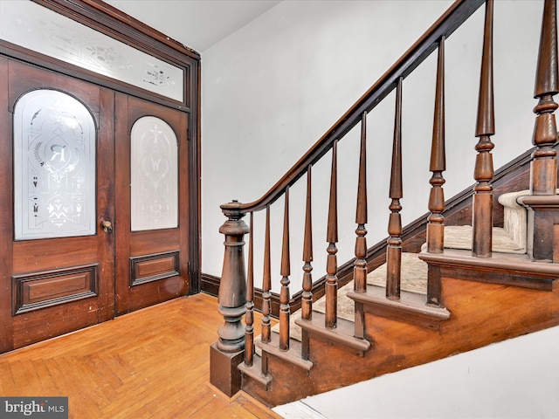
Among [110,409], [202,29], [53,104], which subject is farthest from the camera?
[202,29]

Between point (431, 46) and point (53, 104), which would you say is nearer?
point (431, 46)

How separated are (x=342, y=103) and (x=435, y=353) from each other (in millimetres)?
1684

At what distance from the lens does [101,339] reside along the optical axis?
188 cm

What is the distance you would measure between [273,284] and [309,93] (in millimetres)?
1686

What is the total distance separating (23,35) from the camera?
1771mm

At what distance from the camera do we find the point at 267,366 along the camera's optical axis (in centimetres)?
122

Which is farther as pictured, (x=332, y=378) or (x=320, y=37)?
(x=320, y=37)

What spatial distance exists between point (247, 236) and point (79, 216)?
1434 mm

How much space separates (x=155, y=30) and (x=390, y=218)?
9.65 ft

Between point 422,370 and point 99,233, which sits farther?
point 99,233

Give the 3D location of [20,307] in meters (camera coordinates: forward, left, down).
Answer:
(1.79, 1.90, 0.72)

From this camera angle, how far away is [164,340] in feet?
6.10

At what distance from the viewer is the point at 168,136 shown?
261 centimetres

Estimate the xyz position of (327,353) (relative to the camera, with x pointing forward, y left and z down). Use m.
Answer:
(1.00, -0.20, 0.59)

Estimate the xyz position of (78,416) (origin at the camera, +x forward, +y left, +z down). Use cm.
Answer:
(119, 99, 102)

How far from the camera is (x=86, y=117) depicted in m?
2.06

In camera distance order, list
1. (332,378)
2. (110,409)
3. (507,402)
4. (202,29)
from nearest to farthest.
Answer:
(507,402), (332,378), (110,409), (202,29)

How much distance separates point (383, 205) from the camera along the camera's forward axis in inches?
68.1

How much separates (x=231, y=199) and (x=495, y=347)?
90.2 inches

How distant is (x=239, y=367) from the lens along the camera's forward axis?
1.31 meters

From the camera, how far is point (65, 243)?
1971 mm

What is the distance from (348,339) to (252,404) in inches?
29.0
